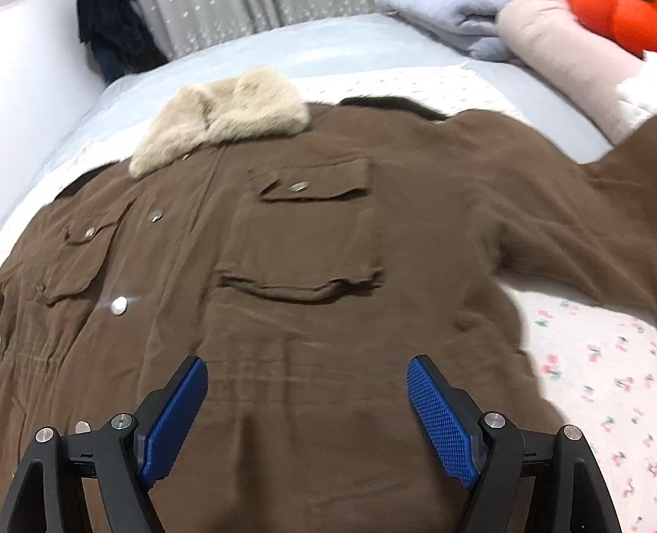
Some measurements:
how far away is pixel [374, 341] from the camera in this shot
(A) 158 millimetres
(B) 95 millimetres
(A) 158 millimetres

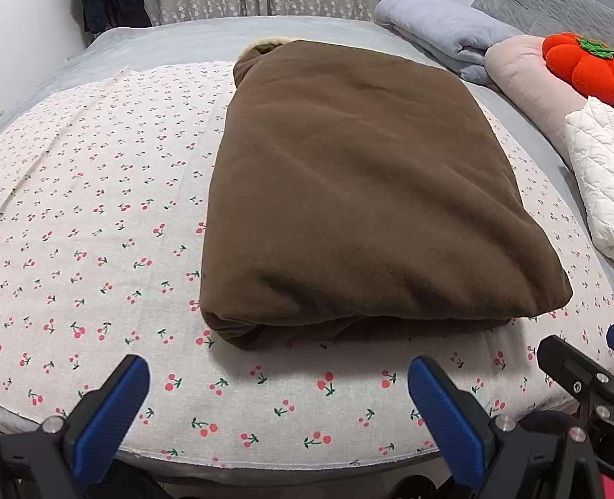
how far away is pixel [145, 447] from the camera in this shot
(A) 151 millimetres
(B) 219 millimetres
(A) 151 millimetres

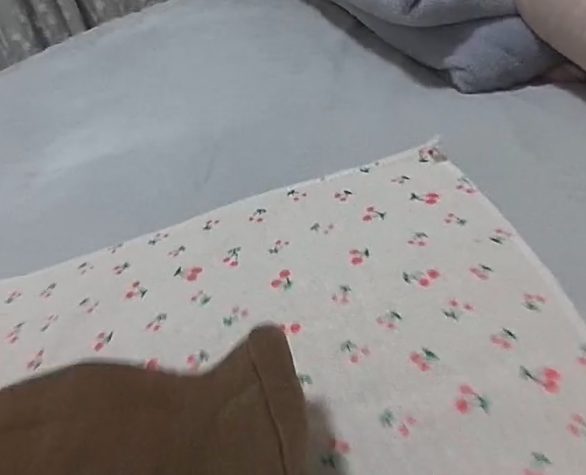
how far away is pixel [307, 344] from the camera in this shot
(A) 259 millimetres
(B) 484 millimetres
(A) 259 millimetres

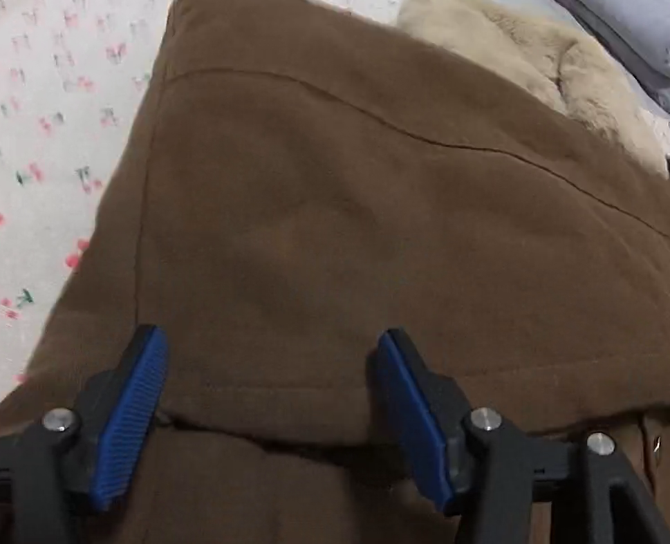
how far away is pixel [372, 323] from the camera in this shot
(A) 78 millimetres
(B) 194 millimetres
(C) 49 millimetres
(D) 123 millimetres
(D) 123 millimetres

